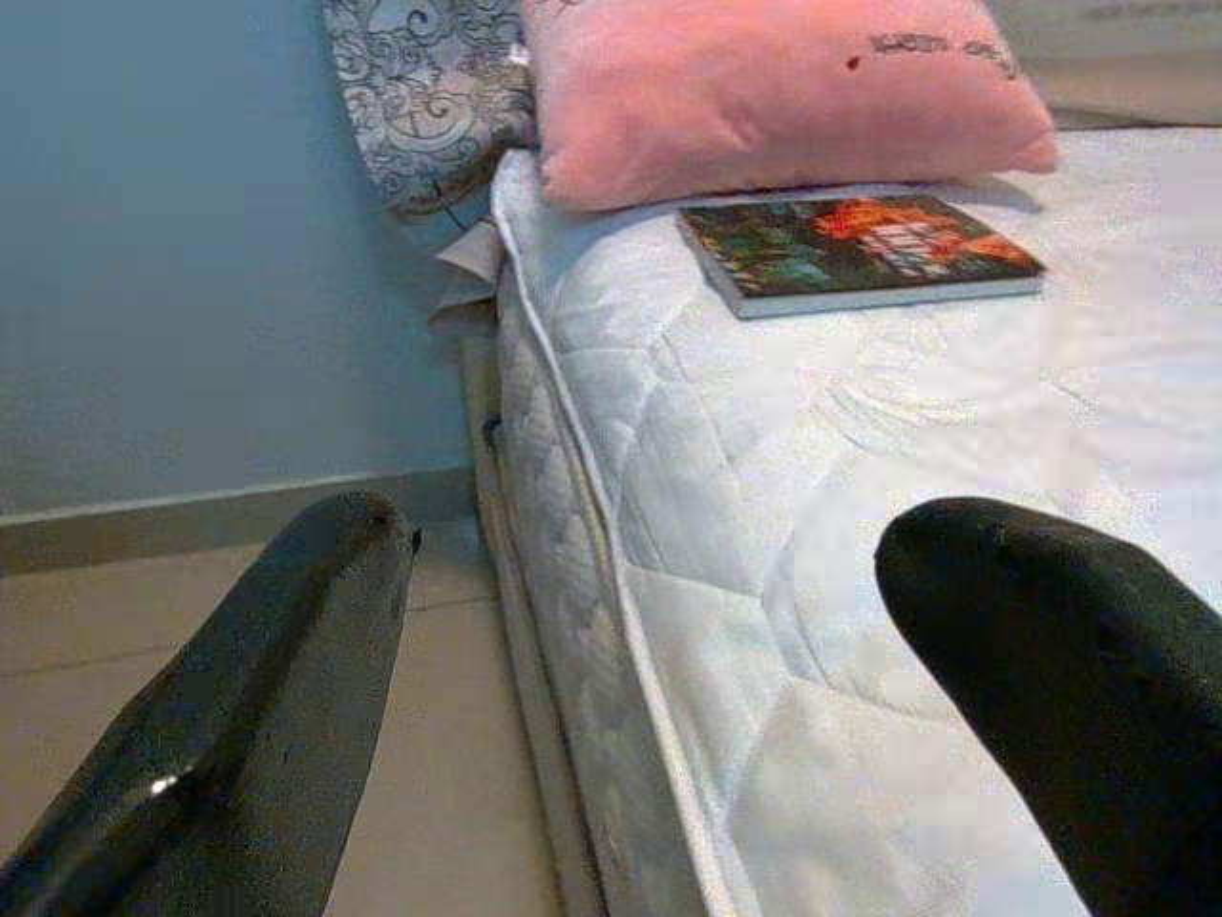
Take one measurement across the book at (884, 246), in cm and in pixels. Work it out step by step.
True size ≈ 20.9 cm
Edge pixels: (699, 263), (1005, 236)
Apparent size = √((1005 − 699)² + (263 − 236)²) = 307 px
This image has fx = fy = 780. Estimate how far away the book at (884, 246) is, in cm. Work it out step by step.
Distance from the camera = focal length × true size / apparent size = 780 × 20.9 / 307 = 53.1 cm
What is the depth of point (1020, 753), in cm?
8.1
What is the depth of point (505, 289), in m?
0.720
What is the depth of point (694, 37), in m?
0.547
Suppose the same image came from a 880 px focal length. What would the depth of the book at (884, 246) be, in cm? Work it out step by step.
Distance from the camera = focal length × true size / apparent size = 880 × 20.9 / 307 = 59.9 cm
